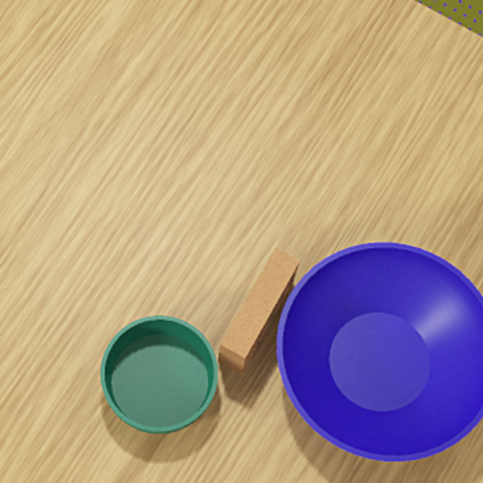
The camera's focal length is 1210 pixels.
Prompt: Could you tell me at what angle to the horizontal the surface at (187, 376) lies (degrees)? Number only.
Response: 0

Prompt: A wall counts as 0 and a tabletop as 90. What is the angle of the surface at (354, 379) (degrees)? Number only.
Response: 90

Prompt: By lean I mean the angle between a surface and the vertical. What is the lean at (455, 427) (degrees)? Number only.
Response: 36

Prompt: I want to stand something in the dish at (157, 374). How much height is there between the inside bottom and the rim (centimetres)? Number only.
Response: 3.3

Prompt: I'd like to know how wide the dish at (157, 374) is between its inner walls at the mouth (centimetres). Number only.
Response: 8.8

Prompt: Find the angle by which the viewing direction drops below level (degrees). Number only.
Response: 71

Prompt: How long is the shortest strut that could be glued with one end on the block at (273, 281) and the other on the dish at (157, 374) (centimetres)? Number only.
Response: 0.4

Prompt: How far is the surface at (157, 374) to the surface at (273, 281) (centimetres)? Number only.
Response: 12.7

